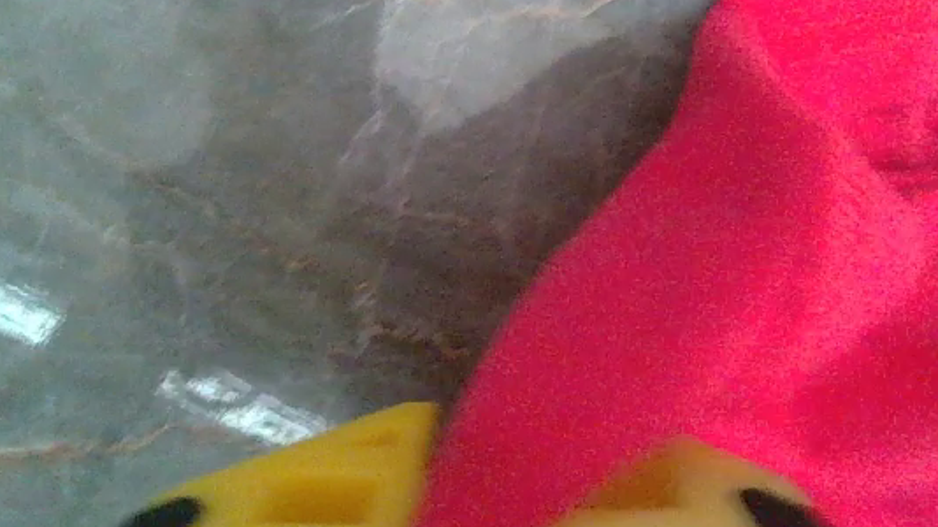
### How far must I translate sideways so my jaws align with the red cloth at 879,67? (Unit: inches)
Right 3.1 in.

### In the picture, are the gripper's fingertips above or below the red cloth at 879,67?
Below.

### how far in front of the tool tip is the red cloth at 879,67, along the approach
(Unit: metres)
0.058 m.

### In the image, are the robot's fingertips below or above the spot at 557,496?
Above.

